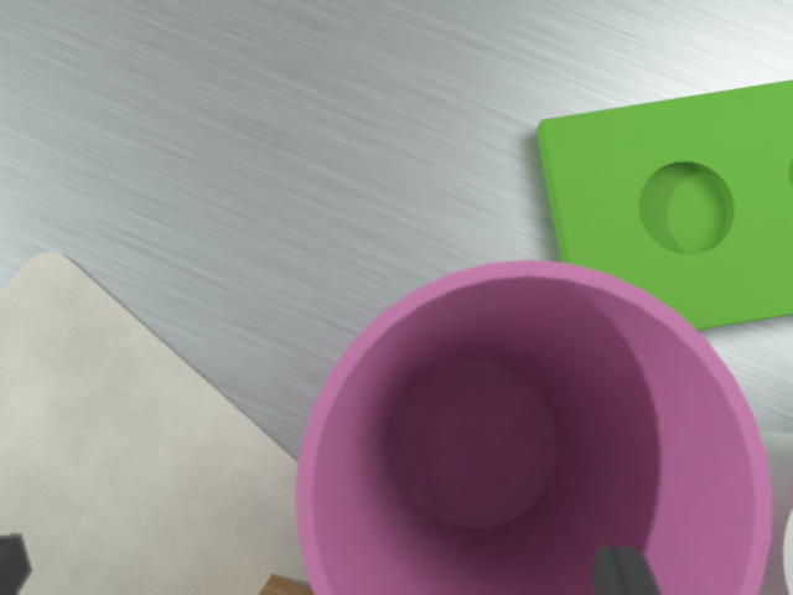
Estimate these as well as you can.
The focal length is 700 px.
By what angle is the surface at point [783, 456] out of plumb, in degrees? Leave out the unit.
2

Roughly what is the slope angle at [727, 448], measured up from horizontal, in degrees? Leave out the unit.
83

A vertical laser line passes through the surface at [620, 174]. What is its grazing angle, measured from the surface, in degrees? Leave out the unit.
90

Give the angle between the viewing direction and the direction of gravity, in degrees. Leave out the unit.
7

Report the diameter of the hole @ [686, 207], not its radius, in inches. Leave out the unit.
1.2

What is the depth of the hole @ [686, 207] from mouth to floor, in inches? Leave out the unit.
0.2

